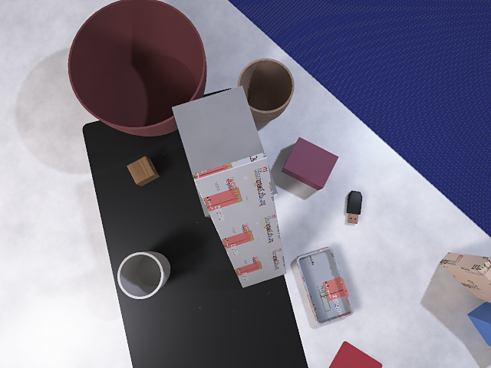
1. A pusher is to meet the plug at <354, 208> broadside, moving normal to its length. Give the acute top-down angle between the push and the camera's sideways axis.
About 9°.
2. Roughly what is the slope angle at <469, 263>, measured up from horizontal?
About 90°.
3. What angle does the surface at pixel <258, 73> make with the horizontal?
About 84°.
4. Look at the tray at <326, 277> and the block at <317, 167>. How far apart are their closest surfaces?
About 7.1 centimeters.
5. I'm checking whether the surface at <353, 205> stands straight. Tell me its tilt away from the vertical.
About 88°.
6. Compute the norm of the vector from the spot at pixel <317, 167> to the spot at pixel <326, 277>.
About 13.6 centimeters.
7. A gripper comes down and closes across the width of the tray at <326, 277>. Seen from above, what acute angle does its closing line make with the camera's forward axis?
About 73°.
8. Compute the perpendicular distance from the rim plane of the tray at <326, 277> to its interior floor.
About 1.0 centimeters.
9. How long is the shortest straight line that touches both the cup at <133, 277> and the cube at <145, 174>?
About 8.1 centimeters.
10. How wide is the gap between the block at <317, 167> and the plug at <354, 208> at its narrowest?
About 3.6 centimeters.
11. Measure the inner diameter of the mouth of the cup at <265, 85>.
About 5.8 centimeters.
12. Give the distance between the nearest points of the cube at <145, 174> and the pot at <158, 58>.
About 2.4 centimeters.
